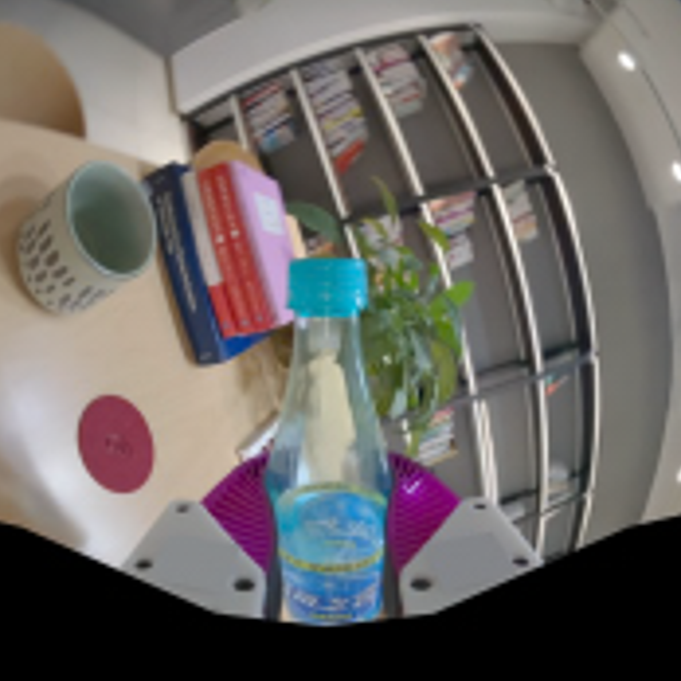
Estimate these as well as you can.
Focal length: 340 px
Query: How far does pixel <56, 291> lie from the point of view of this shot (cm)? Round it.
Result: 18 cm
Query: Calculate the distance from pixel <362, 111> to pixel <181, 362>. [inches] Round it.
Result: 82 in
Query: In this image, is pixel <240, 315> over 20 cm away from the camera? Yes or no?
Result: Yes
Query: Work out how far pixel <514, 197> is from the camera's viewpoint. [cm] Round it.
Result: 164 cm
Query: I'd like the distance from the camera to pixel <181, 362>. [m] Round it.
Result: 0.37 m
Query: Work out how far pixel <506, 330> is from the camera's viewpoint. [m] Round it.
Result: 1.96 m
